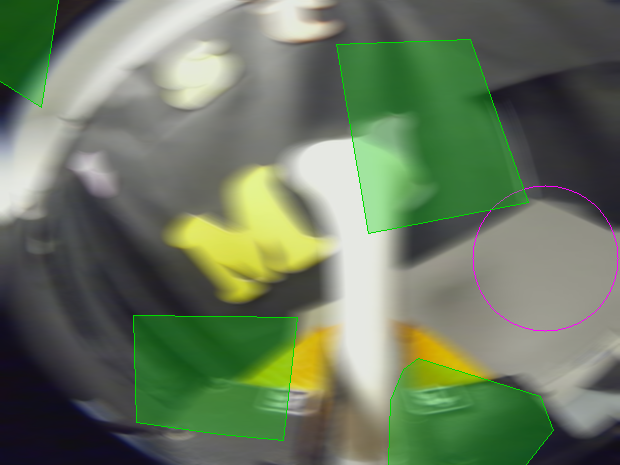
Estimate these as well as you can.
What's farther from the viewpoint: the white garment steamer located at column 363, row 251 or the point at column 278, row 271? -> point at column 278, row 271
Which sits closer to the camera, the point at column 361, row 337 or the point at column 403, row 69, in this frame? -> point at column 361, row 337
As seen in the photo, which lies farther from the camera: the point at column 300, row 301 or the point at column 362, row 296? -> point at column 300, row 301
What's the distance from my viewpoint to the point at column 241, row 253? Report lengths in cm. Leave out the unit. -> 68.4
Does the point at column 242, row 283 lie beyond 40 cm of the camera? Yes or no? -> yes
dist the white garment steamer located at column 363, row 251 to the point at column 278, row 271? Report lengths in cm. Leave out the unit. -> 59.8
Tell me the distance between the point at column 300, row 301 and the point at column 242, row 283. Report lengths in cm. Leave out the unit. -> 18.3
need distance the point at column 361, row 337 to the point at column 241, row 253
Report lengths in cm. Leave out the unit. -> 61.2
